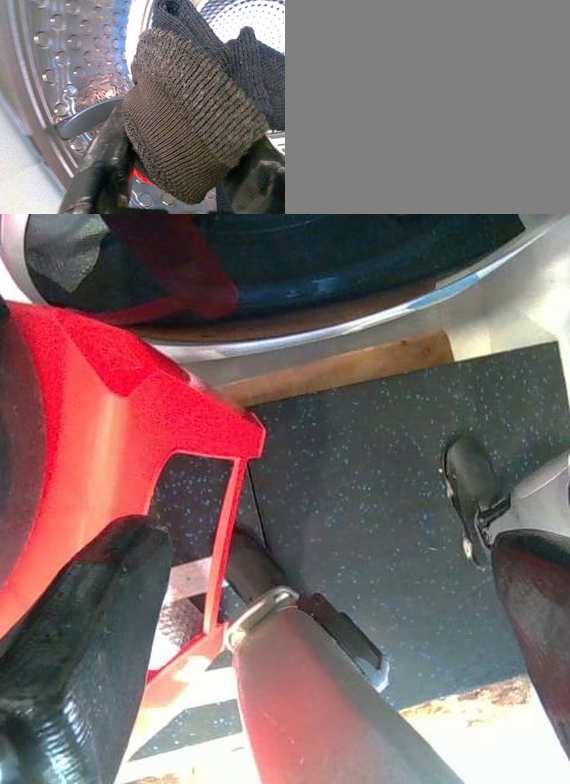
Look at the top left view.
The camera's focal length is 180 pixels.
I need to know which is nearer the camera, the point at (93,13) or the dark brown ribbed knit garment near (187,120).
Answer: the dark brown ribbed knit garment near (187,120)
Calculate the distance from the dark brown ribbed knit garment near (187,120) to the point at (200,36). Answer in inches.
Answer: 1.2 in
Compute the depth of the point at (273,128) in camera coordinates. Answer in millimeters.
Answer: 67 mm
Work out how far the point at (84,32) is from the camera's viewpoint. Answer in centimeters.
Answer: 33.1 cm
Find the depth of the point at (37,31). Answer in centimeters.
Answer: 24.9 cm
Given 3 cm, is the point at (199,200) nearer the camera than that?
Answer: no
